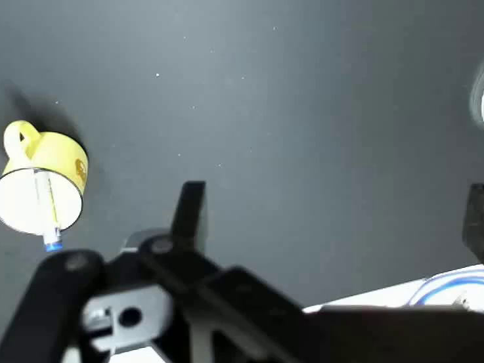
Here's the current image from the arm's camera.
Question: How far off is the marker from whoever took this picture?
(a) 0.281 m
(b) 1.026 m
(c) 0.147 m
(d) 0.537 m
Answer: (d)

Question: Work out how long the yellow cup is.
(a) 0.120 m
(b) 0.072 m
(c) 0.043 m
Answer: (a)

